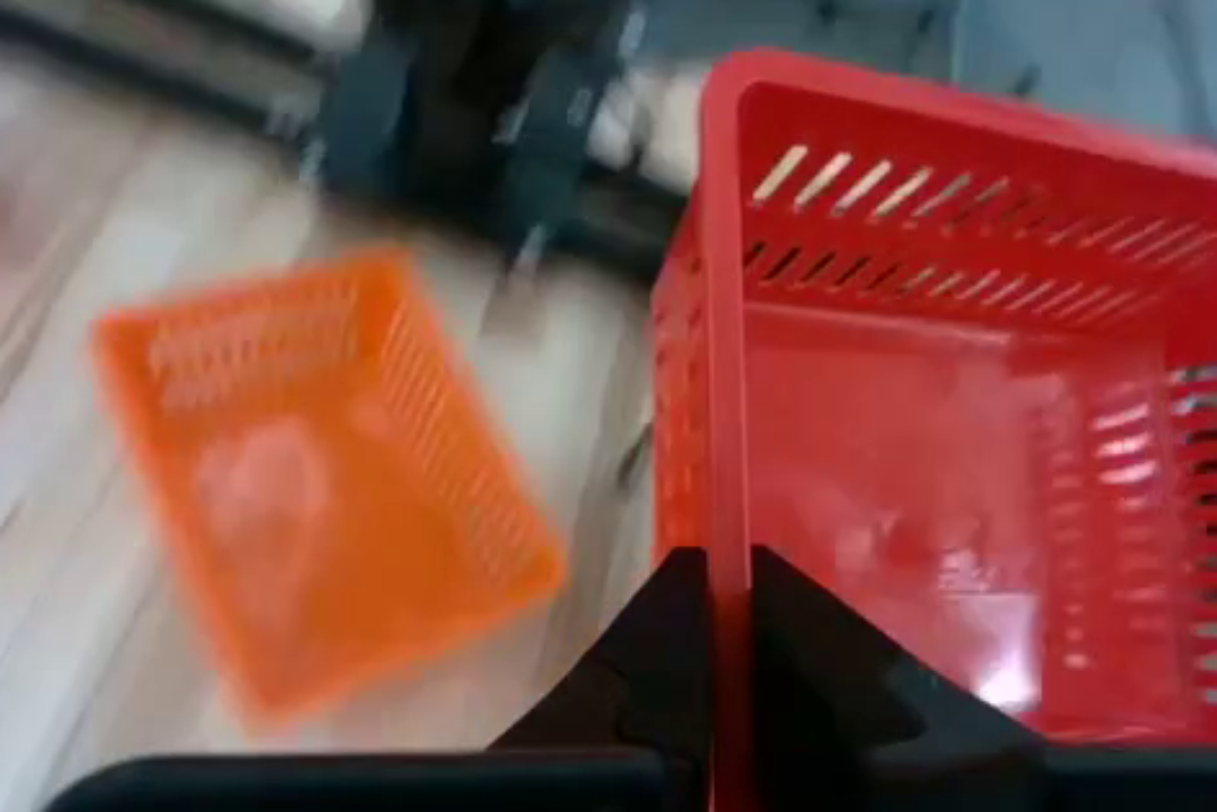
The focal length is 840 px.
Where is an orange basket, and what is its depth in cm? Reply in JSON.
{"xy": [362, 540], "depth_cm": 33.1}
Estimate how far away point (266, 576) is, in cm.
31.2
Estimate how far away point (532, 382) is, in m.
0.39
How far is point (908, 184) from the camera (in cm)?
14.4
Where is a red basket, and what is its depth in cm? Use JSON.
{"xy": [1055, 346], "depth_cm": 20.0}
